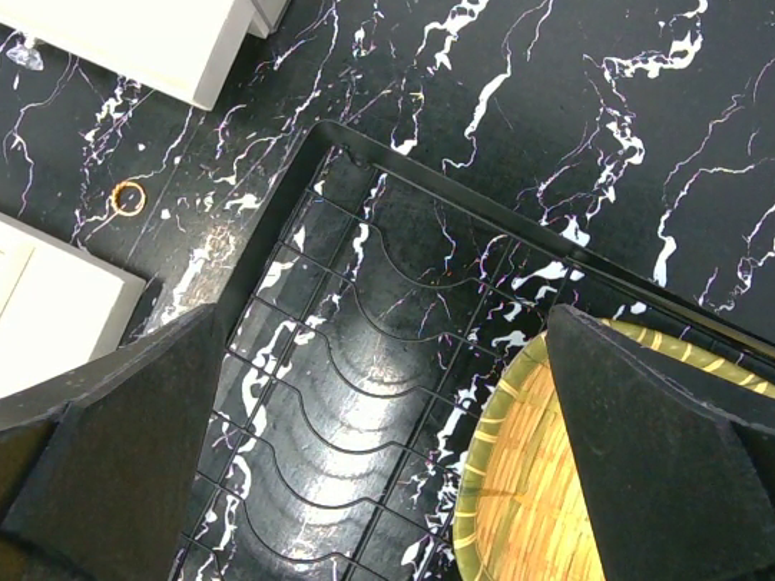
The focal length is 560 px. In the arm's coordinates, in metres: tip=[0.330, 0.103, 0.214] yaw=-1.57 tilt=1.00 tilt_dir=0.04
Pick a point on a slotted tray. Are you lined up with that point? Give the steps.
Slotted tray: at (386, 294)
Where the gripper would land, going straight down: (406, 316)
Gap right in the image ≈ -0.013 m
Gap up in the image ≈ 0.014 m
Image right, in the arm's axes = (cos(yaw), sin(yaw)) = (cos(-1.57), sin(-1.57)) = (0.001, -1.000)
Image up, in the arm's axes = (-sin(yaw), cos(yaw)) = (1.000, 0.001)
Move = gap right × image right + gap up × image up = -0.013 × (0.001, -1.000) + 0.014 × (1.000, 0.001) = (0.014, 0.013) m
Goal = tip + move = (0.330, 0.103) + (0.014, 0.013) = (0.344, 0.116) m
Length of the move = √(0.014² + 0.013²) = 0.019 m
Lined up (within 0.02 m)? 0.019 < 0.02, so yes
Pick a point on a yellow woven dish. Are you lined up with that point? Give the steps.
Yellow woven dish: at (522, 524)
Where the gripper would land, going straight down: (406, 316)
Gap right in the image ≈ 0.063 m
Gap up in the image ≈ -0.111 m
Image right, in the arm's axes = (cos(yaw), sin(yaw)) = (cos(-1.57), sin(-1.57)) = (0.001, -1.000)
Image up, in the arm's axes = (-sin(yaw), cos(yaw)) = (1.000, 0.001)
Move = gap right × image right + gap up × image up = 0.063 × (0.001, -1.000) + (-0.111) × (1.000, 0.001) = (-0.111, -0.063) m
Goal = tip + move = (0.330, 0.103) + (-0.111, -0.063) = (0.219, 0.040) m
Length of the move = √((-0.111)² + (-0.063)²) = 0.128 m
Lined up (within 0.02 m)? 0.128 ≥ 0.02, so no
